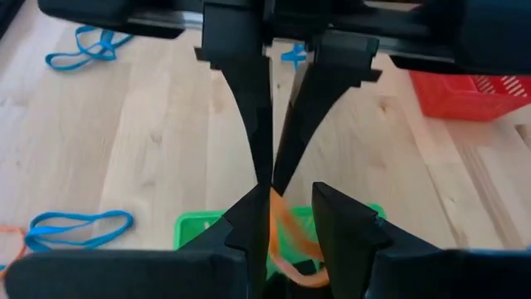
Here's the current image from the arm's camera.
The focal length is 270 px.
Along the gripper's forward direction, how far do the fingertips have left to the red basket at (473, 98)? (Unit: m) Roughly is fine.
0.19 m.
Along the gripper's forward direction, how far do the fingertips have left to the green basket at (194, 221)? (Unit: m) Roughly is fine.
0.06 m.
The red basket at (473, 98) sits on which side of the fingers, left or right?
Right.
To aim at the green basket at (194, 221), where should the TCP go, across and up or down? (Unit: m) Roughly is fine.
Left: 0.06 m, down: 0.05 m.
